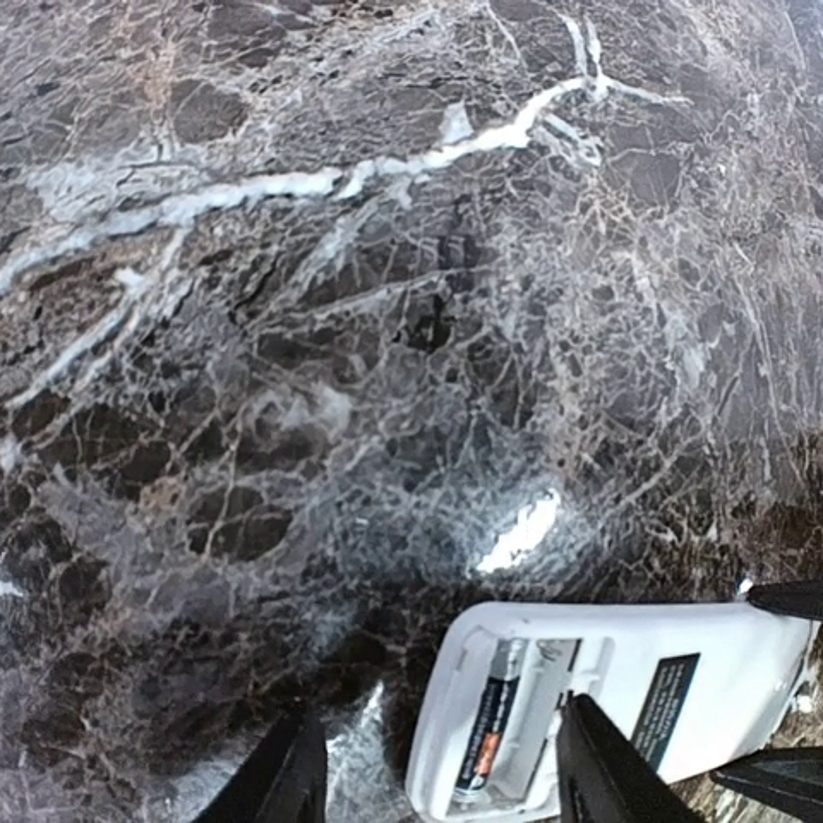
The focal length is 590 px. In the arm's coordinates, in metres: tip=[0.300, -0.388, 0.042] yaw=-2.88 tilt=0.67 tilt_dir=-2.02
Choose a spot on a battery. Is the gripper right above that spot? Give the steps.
Battery: pixel (496, 703)
Where the gripper would land: (384, 677)
Offset right in the picture ≈ 0.017 m
Offset up in the picture ≈ -0.002 m
Picture right, in the arm's axes = (cos(yaw), sin(yaw)) = (cos(-2.88), sin(-2.88)) = (-0.966, -0.259)
Picture up, in the arm's axes = (-sin(yaw), cos(yaw)) = (0.259, -0.966)
Move = offset right × picture right + offset up × picture up = 0.017 × (-0.966, -0.259) + (-0.002) × (0.259, -0.966) = (-0.017, -0.002) m
Target = tip + move = (0.300, -0.388) + (-0.017, -0.002) = (0.283, -0.390) m
Distance to move = √((-0.017)² + (-0.002)²) = 0.017 m
Lined up (within 0.02 m)? 0.017 < 0.02, so yes
